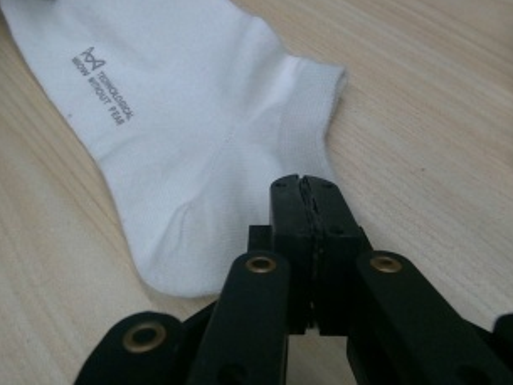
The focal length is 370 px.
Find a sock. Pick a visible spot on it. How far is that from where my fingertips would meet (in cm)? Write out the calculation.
Where the fingertips would meet: at (297, 204), depth ≈ 11.2 cm
Sock: at (195, 110), depth ≈ 12.2 cm
Ahead = object depth - fingertip depth = 12.2 - 11.2 = 1.0 cm
Right of the fingertips ≈ -3.3 cm
Down from the fingertips ≈ -3.1 cm
Total distance = √(ahead² + right² + down²) = √(1.0² + (-3.3)² + (-3.1)²) = 4.6 cm
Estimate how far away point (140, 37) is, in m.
0.146
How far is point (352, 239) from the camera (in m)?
0.073
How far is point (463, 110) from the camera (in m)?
0.130
